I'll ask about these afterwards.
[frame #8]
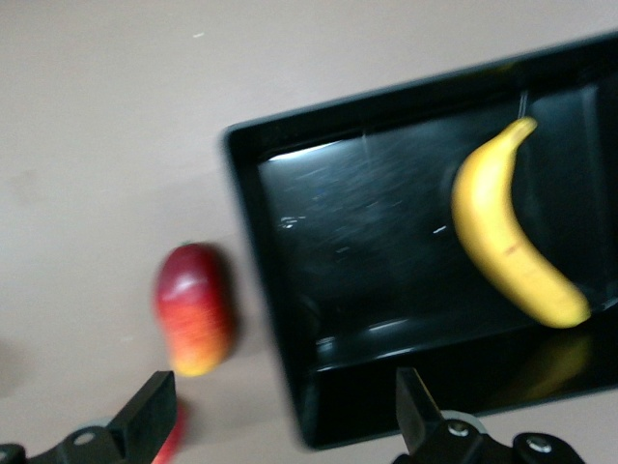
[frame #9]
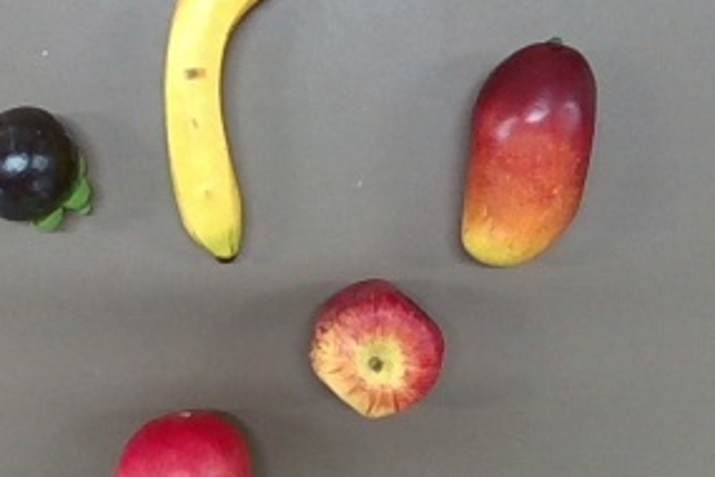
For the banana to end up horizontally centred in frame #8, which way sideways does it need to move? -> Left
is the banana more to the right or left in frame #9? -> Left
